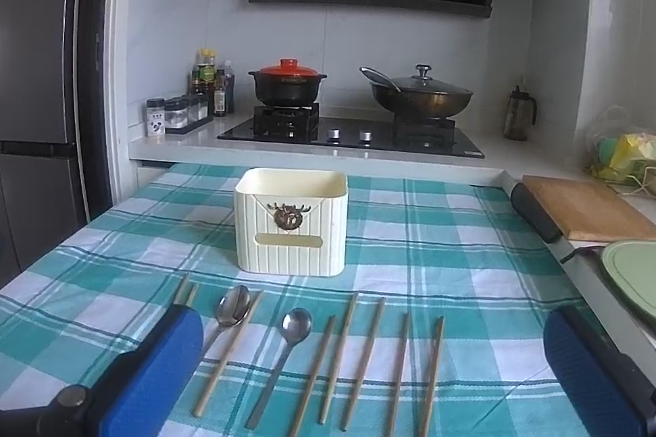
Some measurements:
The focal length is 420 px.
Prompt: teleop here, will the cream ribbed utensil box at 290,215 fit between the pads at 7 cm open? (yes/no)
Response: No

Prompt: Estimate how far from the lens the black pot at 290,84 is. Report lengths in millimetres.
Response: Approximately 1230 mm

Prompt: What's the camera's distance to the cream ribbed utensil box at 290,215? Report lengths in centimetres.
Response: Approximately 56.8 cm

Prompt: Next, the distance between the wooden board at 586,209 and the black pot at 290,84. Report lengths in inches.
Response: Approximately 35.7 in

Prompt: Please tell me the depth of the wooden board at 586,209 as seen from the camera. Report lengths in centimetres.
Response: Approximately 72.3 cm

